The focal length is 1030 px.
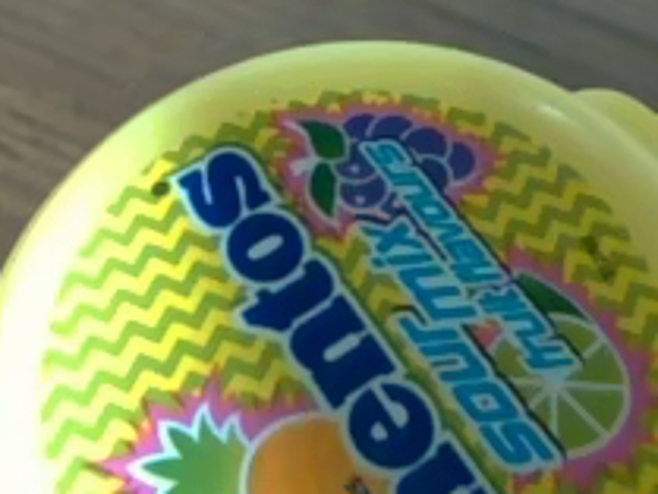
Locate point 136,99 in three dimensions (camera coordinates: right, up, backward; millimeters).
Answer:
(-34, 27, -184)

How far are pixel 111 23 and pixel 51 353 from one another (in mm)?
132

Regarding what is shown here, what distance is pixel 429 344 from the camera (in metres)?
0.07

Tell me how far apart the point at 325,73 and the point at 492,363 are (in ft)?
0.09

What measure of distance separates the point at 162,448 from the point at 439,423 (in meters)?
0.02

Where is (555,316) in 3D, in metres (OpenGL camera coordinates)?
(0.015, -0.005, -0.069)

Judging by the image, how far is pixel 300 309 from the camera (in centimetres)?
7.0

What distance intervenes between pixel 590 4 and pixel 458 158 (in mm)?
134

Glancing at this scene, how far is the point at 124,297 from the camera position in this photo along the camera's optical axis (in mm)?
72

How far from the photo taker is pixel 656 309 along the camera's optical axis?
0.228 feet

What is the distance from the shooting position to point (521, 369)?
2.66 inches

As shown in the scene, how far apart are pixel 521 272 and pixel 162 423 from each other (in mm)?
26

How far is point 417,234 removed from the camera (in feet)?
0.24

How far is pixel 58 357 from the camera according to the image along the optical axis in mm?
71

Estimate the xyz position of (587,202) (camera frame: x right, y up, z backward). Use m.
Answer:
(0.019, 0.003, -0.073)

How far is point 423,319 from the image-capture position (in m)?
0.07

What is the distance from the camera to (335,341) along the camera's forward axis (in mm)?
69
